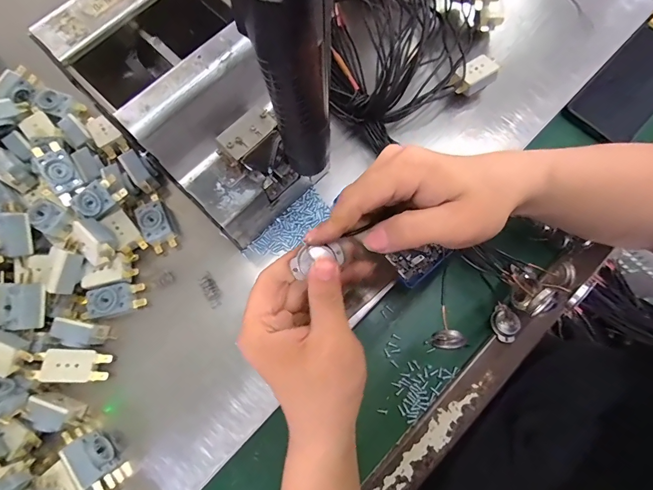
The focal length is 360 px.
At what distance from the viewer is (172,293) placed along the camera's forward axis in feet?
1.143

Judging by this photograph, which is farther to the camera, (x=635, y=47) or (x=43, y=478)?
(x=635, y=47)

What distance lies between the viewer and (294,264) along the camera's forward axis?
0.786ft

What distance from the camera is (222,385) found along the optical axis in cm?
32.3

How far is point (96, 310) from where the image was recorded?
0.322 metres

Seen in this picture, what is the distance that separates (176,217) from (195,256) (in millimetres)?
50

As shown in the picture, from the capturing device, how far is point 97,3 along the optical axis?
0.250 meters

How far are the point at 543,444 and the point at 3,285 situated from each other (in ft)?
1.590

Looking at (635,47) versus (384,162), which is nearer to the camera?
(384,162)

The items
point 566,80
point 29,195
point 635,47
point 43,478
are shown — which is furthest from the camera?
point 635,47

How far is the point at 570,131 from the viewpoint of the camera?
1.386 feet

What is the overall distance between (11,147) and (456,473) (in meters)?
0.535

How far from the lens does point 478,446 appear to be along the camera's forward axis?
13.00 inches

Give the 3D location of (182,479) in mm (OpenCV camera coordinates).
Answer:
(-124, 201, 306)

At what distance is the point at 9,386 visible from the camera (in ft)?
0.965

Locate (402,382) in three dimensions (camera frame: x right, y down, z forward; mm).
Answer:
(73, 133, 344)

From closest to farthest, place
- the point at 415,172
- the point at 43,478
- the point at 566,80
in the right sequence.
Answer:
the point at 415,172
the point at 43,478
the point at 566,80

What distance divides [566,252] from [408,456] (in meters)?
0.254

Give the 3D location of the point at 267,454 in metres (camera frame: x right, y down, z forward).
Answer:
(-0.054, 0.193, 0.330)

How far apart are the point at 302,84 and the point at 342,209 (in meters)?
0.073

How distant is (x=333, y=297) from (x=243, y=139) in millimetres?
138

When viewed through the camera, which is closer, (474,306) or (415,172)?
(415,172)

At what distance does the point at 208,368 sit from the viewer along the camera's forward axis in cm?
32.7
